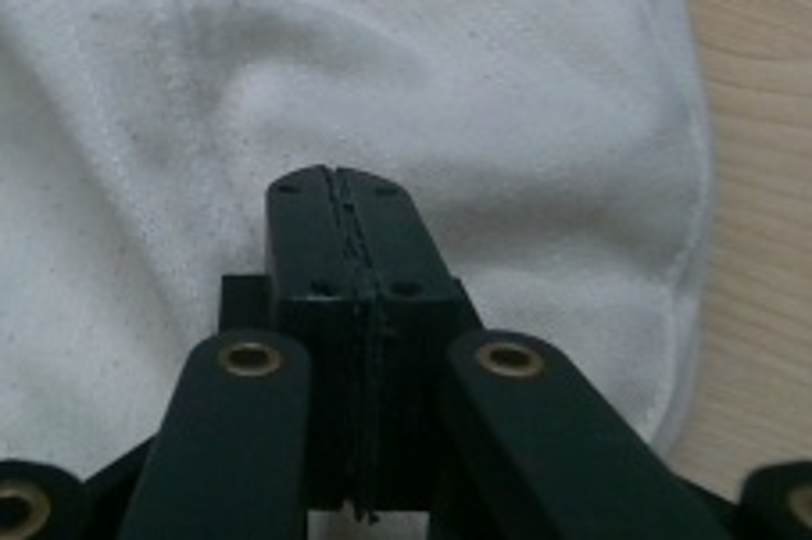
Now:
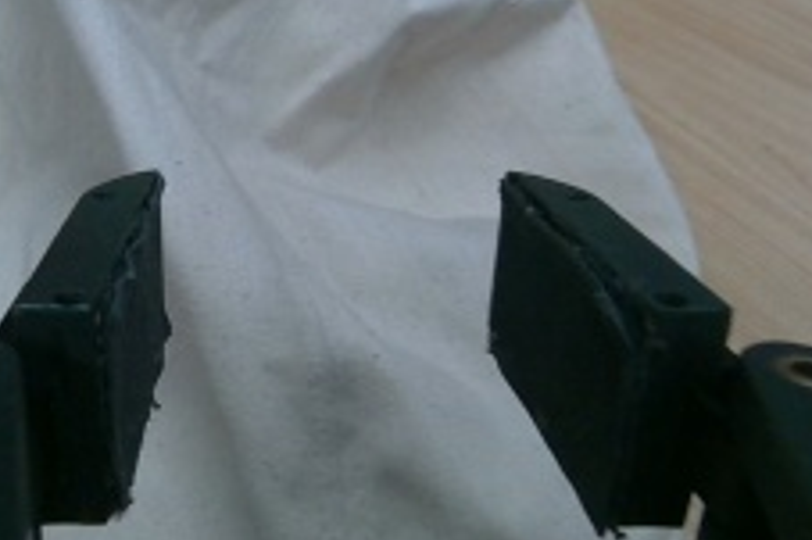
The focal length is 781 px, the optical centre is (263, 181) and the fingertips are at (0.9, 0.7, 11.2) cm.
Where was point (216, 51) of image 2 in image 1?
out of view
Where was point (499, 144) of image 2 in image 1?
out of view
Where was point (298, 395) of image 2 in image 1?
[142, 47]
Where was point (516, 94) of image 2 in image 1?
out of view
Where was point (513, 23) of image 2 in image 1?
out of view
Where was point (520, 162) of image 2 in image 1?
out of view
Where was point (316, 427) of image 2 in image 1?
[171, 85]
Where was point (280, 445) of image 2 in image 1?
[134, 101]
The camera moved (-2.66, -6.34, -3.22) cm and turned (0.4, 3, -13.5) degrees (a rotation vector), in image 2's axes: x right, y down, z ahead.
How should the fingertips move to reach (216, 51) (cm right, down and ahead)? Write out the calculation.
Same point in image 1: out of view, so can't triangulate
Depth by eye ≈ 21.0 cm
Right of the camera = (x - centre x) × depth / focal length = (216 - 263) × 21.0 / 781 = -1.3 cm
Down from the camera = (y - centre y) × depth / focal length = (51 - 181) × 21.0 / 781 = -3.5 cm
From the fingertips = (right, down, depth) - fingertips = (-1.3, -3.5, 21.0) - (0.9, 0.7, 11.2) = (-2.2, -4.2, 9.8) cm
Between the fingers? no
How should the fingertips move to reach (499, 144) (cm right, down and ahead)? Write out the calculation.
Same point in image 1: out of view, so can't triangulate
Depth by eye ≈ 23.8 cm
Right of the camera = (x - centre x) × depth / focal length = (499 - 263) × 23.8 / 781 = 7.2 cm
Down from the camera = (y - centre y) × depth / focal length = (144 - 181) × 23.8 / 781 = -1.1 cm
From the fingertips = (right, down, depth) - fingertips = (7.2, -1.1, 23.8) - (0.9, 0.7, 11.2) = (6.3, -1.8, 12.6) cm
Between the fingers? no
